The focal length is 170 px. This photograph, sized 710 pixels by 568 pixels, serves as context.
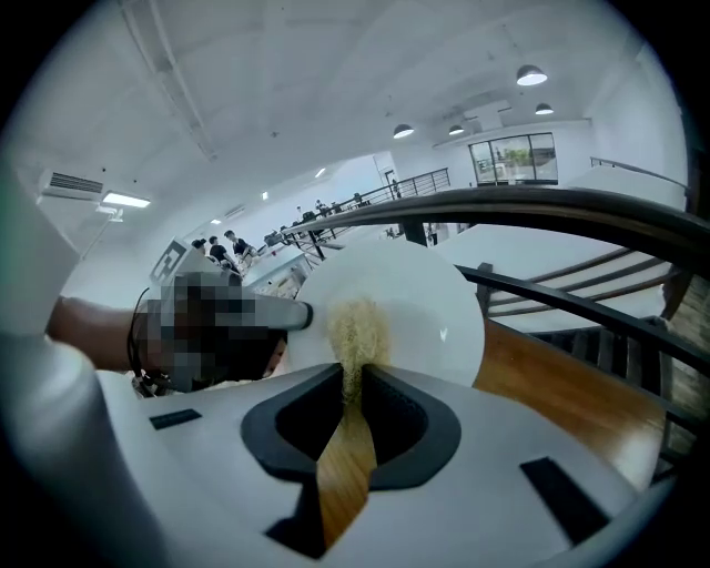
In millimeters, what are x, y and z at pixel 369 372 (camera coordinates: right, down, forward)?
(11, 54, 93)

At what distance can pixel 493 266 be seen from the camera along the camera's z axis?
163.0 centimetres

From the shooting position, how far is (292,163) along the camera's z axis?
3.81 m

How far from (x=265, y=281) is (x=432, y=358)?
2001 mm

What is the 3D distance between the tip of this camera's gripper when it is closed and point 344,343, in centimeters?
1.4

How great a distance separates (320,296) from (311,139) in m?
4.98

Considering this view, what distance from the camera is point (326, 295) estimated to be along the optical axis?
14.3 centimetres

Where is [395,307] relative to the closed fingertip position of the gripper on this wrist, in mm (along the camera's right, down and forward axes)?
(42, -34, 20)

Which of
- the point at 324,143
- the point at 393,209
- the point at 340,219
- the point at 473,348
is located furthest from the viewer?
the point at 324,143

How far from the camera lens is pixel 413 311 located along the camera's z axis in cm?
12.3

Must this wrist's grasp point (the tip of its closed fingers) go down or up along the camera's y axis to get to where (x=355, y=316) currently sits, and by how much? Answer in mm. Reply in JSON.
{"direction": "up", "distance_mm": 30}

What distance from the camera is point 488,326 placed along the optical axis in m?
0.33

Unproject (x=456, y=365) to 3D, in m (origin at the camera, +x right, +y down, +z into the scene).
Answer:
(0.081, 0.063, 0.107)

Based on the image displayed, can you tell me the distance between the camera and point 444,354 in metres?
0.11

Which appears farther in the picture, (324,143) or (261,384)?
(324,143)

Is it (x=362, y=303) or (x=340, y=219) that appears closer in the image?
(x=362, y=303)

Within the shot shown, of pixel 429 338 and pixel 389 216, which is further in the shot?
pixel 389 216

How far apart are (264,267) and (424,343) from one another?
240.5cm

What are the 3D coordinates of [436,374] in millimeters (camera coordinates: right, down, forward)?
(64, 69, 109)

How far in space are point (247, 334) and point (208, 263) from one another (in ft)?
0.32

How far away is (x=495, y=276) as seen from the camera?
0.38 meters

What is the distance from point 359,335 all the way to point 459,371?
84mm

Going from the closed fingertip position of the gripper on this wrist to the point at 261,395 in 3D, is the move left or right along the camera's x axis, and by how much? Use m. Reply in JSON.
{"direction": "left", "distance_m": 0.033}

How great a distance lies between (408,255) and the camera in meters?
0.13

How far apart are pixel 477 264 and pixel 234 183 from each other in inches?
216.34

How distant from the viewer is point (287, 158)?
3.61m

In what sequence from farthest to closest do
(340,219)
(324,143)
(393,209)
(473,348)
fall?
(324,143), (340,219), (393,209), (473,348)
